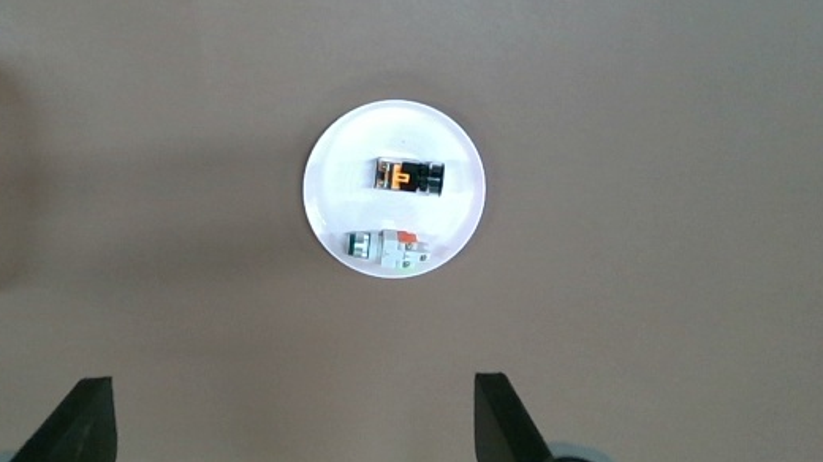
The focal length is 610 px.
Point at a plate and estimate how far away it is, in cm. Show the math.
Pixel: (405, 130)
Edge pixels: (303, 189), (485, 189)
Size in pixels = 485 - 303 = 182 px
True size ≈ 18.6 cm
Distance = focal length · true size / size in pixels = 610 · 18.6 / 182 = 62.3 cm
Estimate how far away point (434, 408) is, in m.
0.679
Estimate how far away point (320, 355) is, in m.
0.673
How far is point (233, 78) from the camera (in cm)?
62.9
